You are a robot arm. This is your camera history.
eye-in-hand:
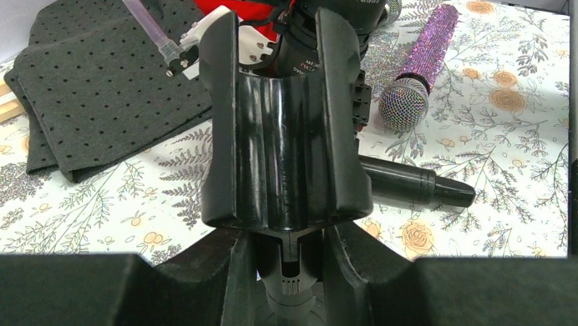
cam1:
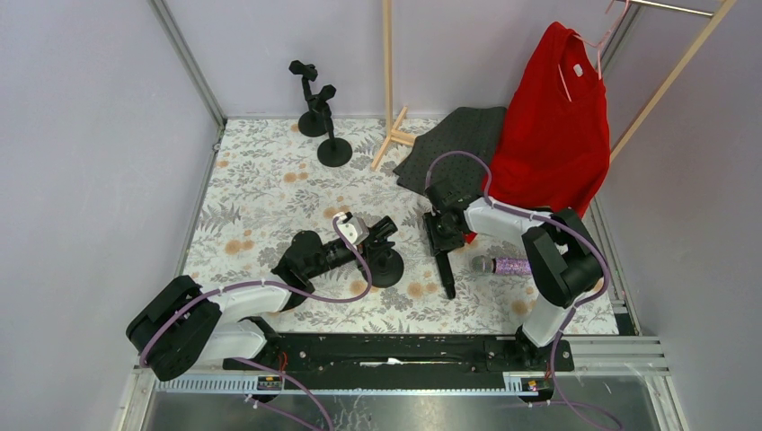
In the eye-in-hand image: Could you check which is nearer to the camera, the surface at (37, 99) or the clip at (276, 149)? the clip at (276, 149)
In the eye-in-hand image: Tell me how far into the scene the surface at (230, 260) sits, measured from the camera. around 0.079m
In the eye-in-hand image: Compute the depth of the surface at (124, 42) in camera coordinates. around 0.441m
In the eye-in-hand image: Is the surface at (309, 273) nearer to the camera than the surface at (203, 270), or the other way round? the surface at (203, 270)
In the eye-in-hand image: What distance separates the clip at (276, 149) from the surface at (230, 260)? around 0.027m
